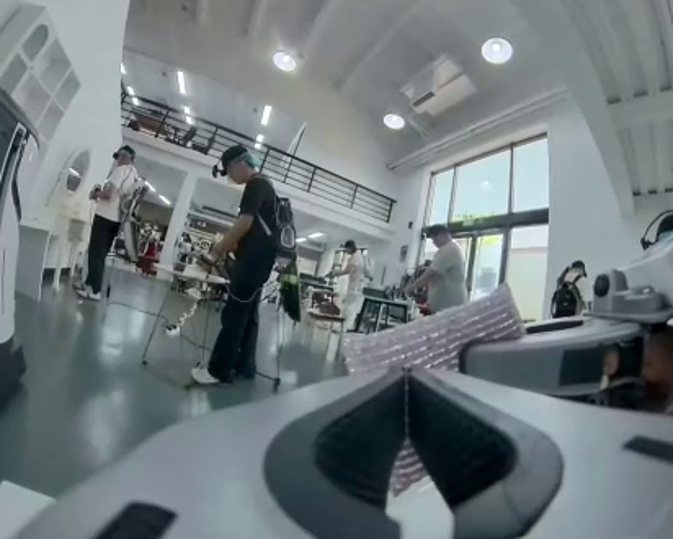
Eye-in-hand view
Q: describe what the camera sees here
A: Past the gripper's dark jaws and a pinkish striped textured item, several people in caps, some with backpacks, stand around a big bright room, a few of them working at tables.
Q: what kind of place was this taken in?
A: A large, white-walled indoor workspace with a high ceiling, a railed upper level and a shiny grey-green floor.
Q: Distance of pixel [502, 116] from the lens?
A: Approx. 11.0 feet
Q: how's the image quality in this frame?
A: The scene is brightly lit but a bit soft and hazy, with wide-angle distortion.
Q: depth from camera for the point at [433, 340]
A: Approx. 0.4 feet
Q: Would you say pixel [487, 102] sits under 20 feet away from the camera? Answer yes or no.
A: Yes
